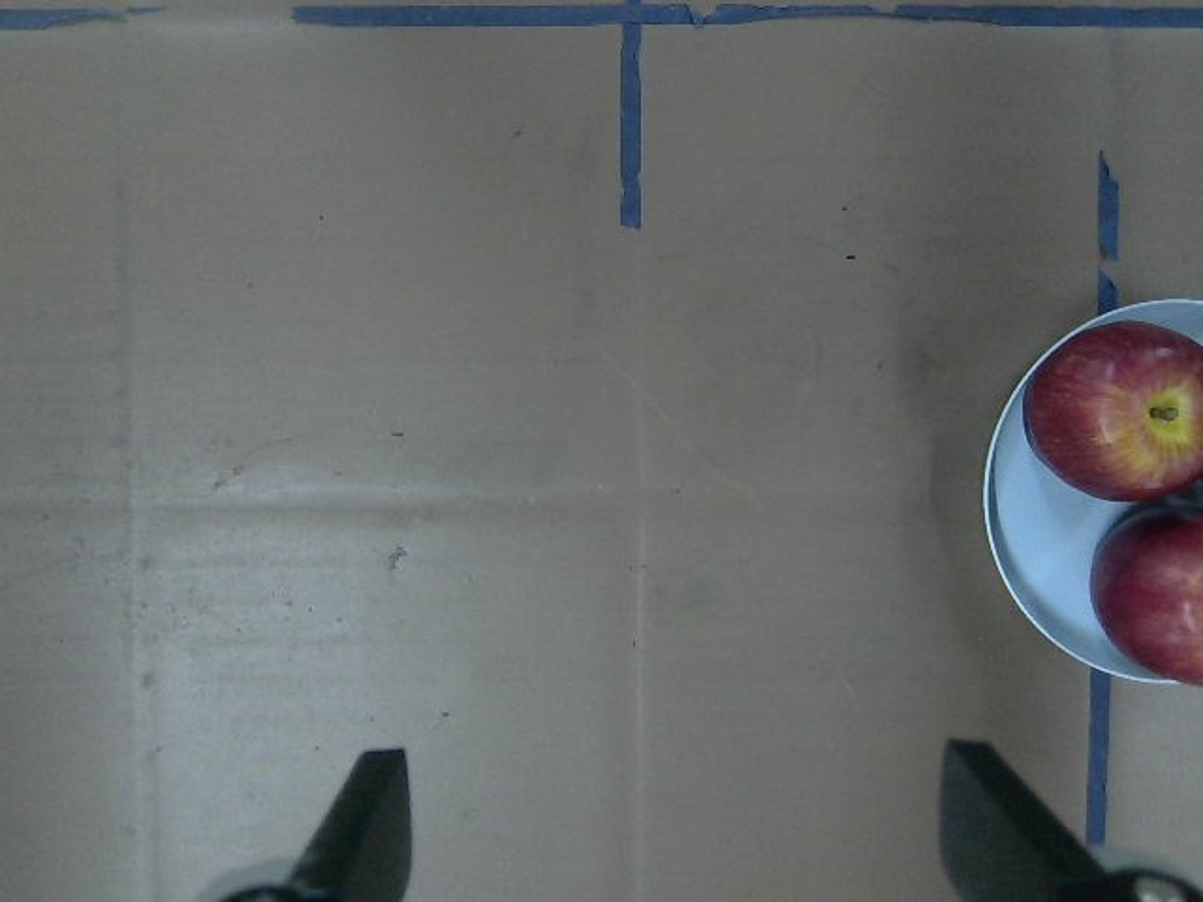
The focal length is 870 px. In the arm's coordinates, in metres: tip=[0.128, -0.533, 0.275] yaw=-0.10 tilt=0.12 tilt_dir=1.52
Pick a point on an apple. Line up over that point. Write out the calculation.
Apple: at (1113, 403)
Spot straight below the gripper: (636, 584)
Gap right in the image ≈ 0.197 m
Gap up in the image ≈ 0.081 m
Image right, in the arm's axes = (cos(yaw), sin(yaw)) = (cos(-0.10), sin(-0.10)) = (0.995, -0.100)
Image up, in the arm's axes = (-sin(yaw), cos(yaw)) = (0.100, 0.995)
Move = gap right × image right + gap up × image up = 0.197 × (0.995, -0.100) + 0.081 × (0.100, 0.995) = (0.204, 0.061) m
Goal = tip + move = (0.128, -0.533) + (0.204, 0.061) = (0.332, -0.472) m
Distance to move = √(0.204² + 0.061²) = 0.213 m
Lined up to begin with (within 0.02 m)? 0.213 ≥ 0.02, so no
